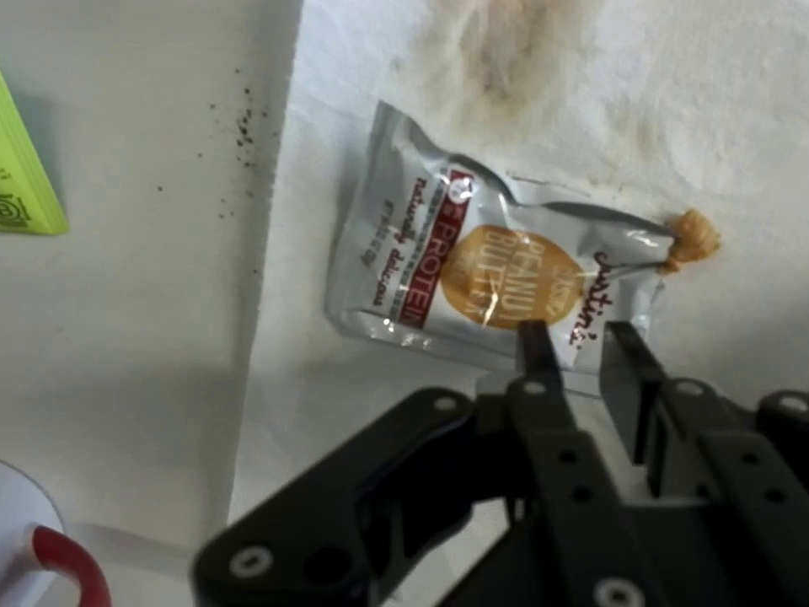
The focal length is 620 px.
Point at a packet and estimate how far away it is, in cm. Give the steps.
Position in the image: (499, 269)
Endpoints: (348, 212), (652, 302)
Size in the image = √((652 − 348)² + (302 − 212)²) = 317 px
Physical size ≈ 9.8 cm
Distance = focal length × physical size / size in the image = 620 × 9.8 / 317 = 19.2 cm
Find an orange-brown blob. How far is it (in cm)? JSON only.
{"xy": [695, 241], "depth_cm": 18.5}
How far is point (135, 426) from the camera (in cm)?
22.0
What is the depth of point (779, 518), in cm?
8.2
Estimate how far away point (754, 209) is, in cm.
18.4
